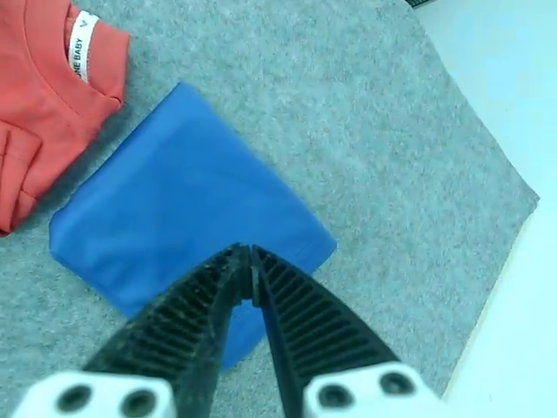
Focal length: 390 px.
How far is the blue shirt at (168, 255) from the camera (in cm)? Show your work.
Actual span ≈ 14.0 cm
Endpoints: (117, 307), (261, 162)
Apparent span = √((261 - 117)² + (307 - 162)²) = 204 px
Distance from the camera = focal length · actual span / apparent span = 390 · 14.0 / 204 = 26.8 cm
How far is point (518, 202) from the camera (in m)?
0.487
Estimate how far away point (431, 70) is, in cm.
40.3
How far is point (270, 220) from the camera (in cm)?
29.9
